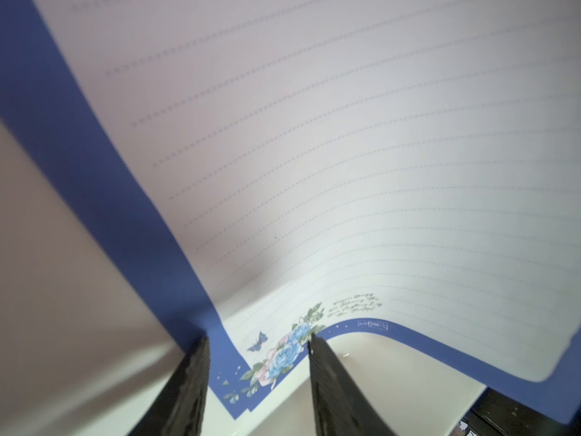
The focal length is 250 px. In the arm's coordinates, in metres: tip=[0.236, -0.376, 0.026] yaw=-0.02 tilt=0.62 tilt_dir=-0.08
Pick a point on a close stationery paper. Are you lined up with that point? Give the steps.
Close stationery paper: pixel (330, 166)
Spot straight below the gripper: (240, 328)
Offset right in the picture ≈ 0.031 m
Offset up in the picture ≈ 0.064 m
Picture right, in the arm's axes = (cos(yaw), sin(yaw)) = (cos(-0.02), sin(-0.02)) = (1.000, -0.020)
Picture up, in the arm's axes = (-sin(yaw), cos(yaw)) = (0.020, 1.000)
Move = offset right * picture right + offset up * picture up = 0.031 * (1.000, -0.020) + 0.064 * (0.020, 1.000) = (0.032, 0.063) m
Target = tip + move = (0.236, -0.376) + (0.032, 0.063) = (0.268, -0.313) m
Distance to move = sqrt(0.032^2 + 0.063^2) = 0.071 m
Lined up (within 0.02 m)? 0.071 >= 0.02, so no
